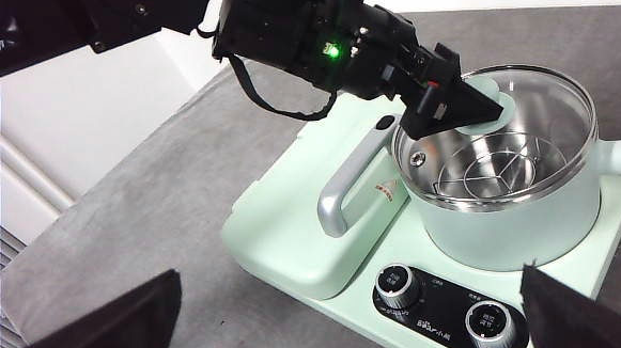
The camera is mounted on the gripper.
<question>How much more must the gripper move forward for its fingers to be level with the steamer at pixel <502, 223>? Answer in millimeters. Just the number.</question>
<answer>206</answer>
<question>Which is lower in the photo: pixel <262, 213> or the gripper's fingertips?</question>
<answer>the gripper's fingertips</answer>
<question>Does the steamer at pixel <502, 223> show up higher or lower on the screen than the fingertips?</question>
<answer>higher</answer>
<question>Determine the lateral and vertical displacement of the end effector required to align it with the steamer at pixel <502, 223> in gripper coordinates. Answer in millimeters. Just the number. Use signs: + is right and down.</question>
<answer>(+110, +92)</answer>
